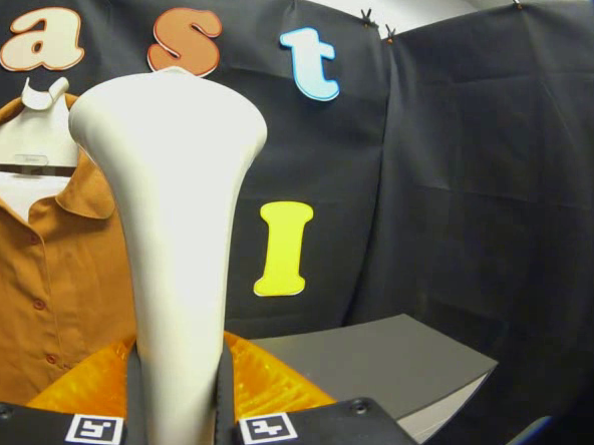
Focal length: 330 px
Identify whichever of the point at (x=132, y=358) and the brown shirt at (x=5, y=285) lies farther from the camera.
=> brown shirt at (x=5, y=285)
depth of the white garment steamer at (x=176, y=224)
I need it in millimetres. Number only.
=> 106
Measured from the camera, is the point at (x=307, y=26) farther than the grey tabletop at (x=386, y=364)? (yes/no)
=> Yes.
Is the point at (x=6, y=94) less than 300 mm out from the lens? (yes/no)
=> No.
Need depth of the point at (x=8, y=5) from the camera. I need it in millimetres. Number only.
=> 442
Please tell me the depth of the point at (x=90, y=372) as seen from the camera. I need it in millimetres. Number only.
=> 88
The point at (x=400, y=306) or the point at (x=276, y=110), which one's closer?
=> point at (x=276, y=110)
